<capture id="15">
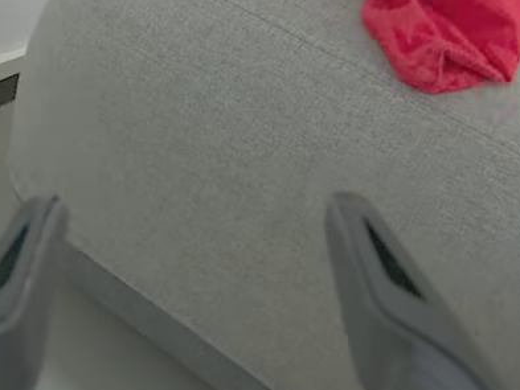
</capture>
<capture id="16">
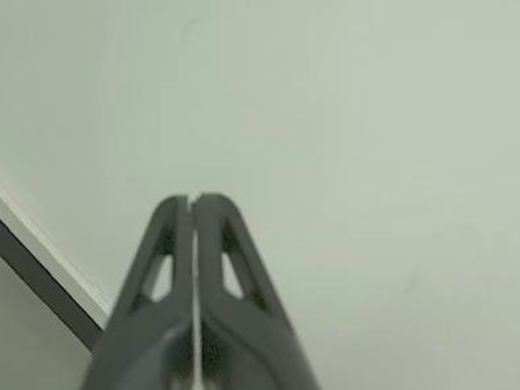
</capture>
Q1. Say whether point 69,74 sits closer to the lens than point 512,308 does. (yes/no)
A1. yes

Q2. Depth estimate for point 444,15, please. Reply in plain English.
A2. 63.3cm.

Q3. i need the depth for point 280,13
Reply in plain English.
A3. Maybe 62.4cm.

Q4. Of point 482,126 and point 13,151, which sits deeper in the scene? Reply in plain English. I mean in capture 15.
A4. That would be point 13,151.

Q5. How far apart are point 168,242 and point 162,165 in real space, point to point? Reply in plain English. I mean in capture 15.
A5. Estimated: 5.5cm.

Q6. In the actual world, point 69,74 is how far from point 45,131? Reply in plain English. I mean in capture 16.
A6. roughly 7.8cm

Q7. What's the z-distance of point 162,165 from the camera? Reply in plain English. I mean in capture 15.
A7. The depth is 40.6cm.

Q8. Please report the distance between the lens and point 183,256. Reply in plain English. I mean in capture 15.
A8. 42.7cm.

